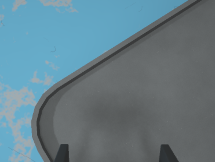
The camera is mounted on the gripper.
**Please tell me the depth of the spot at (13, 87) as seen from the camera. In centimeters, please.**
Around 25.8 cm.

**How far away from the viewer does the spot at (136, 21) sit? In centimeters, please.**
Around 28.3 cm.

**Is the tray near (182, 101) more than 51 cm from where the picture was taken?**
Nope.

**Say the depth of the spot at (103, 107). In centimeters, please.**
Around 25.5 cm.

**how far away is the spot at (152, 36) from the camera in this shot
In centimeters, please.**
Around 27.7 cm.

**Is the separation between the spot at (133, 109) and the camera under 20 cm?**
Nope.

**Any idea how far the spot at (152, 36) is from the tray near (182, 101)? In centimeters, please.**
Around 8.2 cm.

**Judge whether the spot at (132, 21) lies more than 13 cm away from the camera.**
Yep.

